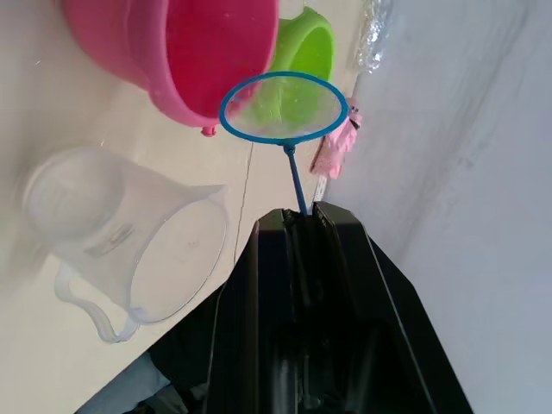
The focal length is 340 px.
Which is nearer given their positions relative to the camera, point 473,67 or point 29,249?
point 29,249

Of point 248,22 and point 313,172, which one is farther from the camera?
point 313,172

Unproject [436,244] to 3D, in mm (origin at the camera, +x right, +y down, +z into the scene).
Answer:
(350, 88, 734)

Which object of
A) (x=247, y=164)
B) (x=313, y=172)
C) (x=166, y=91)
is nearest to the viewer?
(x=166, y=91)

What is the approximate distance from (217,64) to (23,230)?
0.168m

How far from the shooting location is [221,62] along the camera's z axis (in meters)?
0.217

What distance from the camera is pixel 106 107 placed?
229 millimetres

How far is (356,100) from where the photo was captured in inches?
28.43

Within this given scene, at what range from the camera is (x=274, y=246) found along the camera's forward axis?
0.225ft

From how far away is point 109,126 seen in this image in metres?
0.237

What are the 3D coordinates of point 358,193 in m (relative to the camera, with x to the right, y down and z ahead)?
(0.192, -0.025, 0.792)

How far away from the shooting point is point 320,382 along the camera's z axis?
6.5 centimetres

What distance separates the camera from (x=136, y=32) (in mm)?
153

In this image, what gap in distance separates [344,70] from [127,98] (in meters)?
0.434

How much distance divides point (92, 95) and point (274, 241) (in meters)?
0.204

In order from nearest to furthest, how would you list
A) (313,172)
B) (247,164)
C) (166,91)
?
1. (166,91)
2. (247,164)
3. (313,172)

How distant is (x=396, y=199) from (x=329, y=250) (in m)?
0.733

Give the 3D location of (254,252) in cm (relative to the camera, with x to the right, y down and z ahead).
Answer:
(-0.4, 1.0, 6.8)

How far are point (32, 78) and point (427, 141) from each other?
0.664m

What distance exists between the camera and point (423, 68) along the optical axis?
0.635m

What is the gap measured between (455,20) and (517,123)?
0.210 m

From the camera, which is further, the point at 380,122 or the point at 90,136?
the point at 380,122

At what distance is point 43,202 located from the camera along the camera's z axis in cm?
21.6
